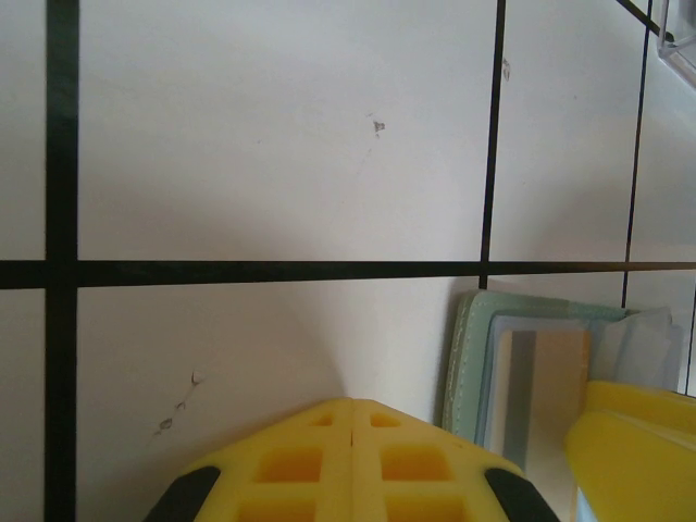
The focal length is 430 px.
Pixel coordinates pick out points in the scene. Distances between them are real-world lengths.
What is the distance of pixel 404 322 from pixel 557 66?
0.099 metres

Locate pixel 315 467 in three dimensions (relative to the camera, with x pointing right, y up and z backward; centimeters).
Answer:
(-0.5, -3.4, -7.1)

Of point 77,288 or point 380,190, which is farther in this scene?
point 380,190

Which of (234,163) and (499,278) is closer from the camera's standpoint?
(234,163)

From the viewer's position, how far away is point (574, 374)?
14.2cm

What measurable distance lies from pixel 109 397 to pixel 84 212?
2.9 centimetres

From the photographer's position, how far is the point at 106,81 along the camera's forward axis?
2.47 inches

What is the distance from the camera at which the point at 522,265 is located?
0.133m

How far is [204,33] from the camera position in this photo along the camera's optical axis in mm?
71

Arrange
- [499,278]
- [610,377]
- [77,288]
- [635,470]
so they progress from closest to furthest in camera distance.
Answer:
[77,288] < [635,470] < [499,278] < [610,377]

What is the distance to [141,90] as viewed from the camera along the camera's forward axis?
0.215 ft

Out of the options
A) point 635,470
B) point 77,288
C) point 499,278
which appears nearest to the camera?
point 77,288

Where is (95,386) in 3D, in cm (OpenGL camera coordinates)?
(-3.8, -1.9, -6.5)

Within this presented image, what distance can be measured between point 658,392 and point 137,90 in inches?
6.70

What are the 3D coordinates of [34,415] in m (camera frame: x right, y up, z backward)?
(-0.045, -0.022, -0.061)

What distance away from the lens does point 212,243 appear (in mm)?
74

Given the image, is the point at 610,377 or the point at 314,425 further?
the point at 610,377

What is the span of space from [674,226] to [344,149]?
0.675 feet

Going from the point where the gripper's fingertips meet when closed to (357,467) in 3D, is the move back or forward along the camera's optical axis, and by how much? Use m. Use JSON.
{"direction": "back", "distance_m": 0.030}

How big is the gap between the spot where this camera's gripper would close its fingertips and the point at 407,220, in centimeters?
4.7

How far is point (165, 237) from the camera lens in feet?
0.228

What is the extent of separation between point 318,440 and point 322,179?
4.9cm

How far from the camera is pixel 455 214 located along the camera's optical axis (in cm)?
11.2

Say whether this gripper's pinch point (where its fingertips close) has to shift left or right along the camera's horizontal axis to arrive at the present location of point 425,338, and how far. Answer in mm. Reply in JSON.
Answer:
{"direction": "right", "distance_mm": 19}

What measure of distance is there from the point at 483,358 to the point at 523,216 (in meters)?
0.046

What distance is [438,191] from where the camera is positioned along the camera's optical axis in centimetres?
10.7

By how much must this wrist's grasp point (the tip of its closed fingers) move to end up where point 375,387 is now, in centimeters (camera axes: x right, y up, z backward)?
(0.5, 0.5, -0.6)
